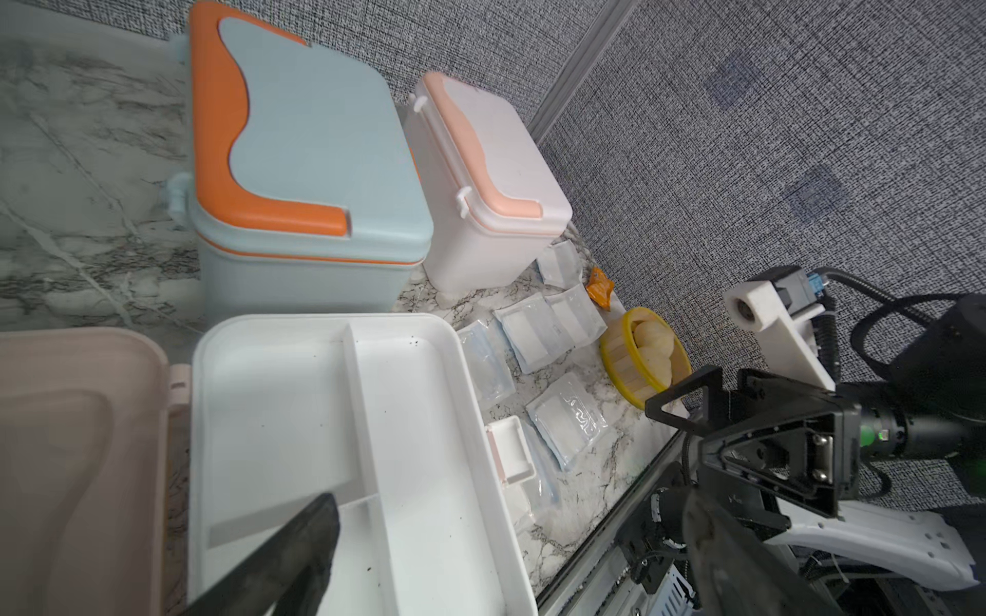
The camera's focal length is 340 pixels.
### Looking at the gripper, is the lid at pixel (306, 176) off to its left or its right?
left

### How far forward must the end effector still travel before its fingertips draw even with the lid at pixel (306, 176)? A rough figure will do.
183 mm

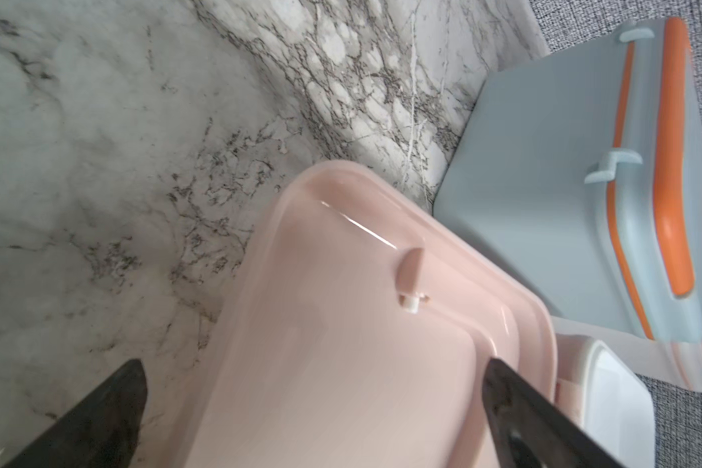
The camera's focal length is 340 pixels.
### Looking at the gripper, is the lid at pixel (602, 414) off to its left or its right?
right

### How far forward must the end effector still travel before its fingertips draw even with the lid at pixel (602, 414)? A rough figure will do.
64 mm

